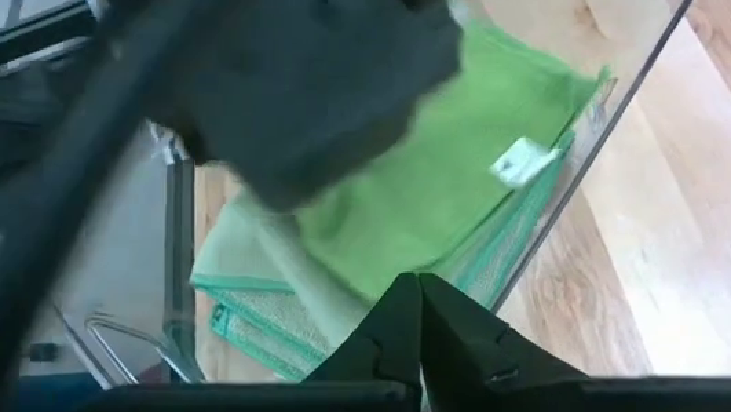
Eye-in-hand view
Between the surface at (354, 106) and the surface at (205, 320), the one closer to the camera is the surface at (354, 106).
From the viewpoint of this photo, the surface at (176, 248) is 28.8 cm away.
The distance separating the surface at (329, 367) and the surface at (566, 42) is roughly 27.4 cm.
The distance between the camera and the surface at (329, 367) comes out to 6.2 cm.
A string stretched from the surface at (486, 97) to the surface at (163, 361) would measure 24.2 cm.
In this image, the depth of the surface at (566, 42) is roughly 27.0 cm.
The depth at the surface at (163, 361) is 26.3 cm.
